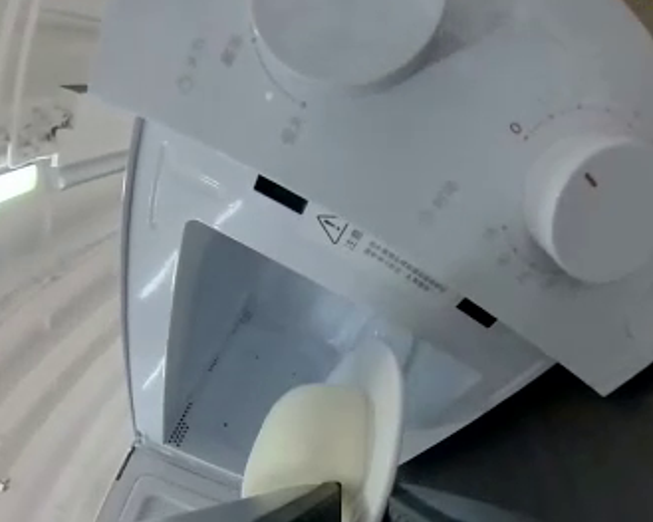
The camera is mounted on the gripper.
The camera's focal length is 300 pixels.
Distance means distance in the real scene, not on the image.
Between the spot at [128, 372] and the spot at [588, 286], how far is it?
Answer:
around 294 mm
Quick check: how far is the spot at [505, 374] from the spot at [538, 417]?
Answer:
around 38 mm
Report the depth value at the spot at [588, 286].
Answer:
around 83 mm
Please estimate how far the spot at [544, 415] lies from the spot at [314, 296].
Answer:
around 389 mm
